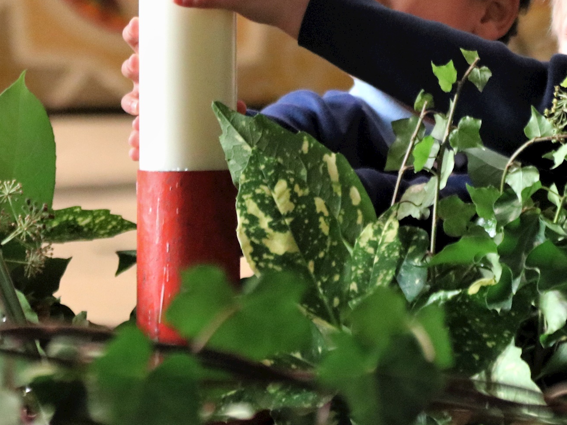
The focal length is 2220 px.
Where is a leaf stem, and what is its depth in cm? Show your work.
Position in the image: (443, 147)
Opposite edges: (427, 251), (475, 56)
Size in the image = √((475 − 427)² + (251 − 56)²) = 201 px
Real size ≈ 9.5 cm
Depth = focal length × real size ÷ size in the image = 2220 × 9.5 ÷ 201 = 104.9 cm
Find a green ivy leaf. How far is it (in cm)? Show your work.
Position in the image: (296, 207)
Opposite edges: (221, 105), (341, 306)
Size in the image = √((341 − 221)² + (306 − 105)²) = 234 px
Real size ≈ 10.3 cm
Depth = focal length × real size ÷ size in the image = 2220 × 10.3 ÷ 234 = 97.7 cm
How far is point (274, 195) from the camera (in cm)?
97.6
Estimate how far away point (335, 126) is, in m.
1.477
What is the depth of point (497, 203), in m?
1.028
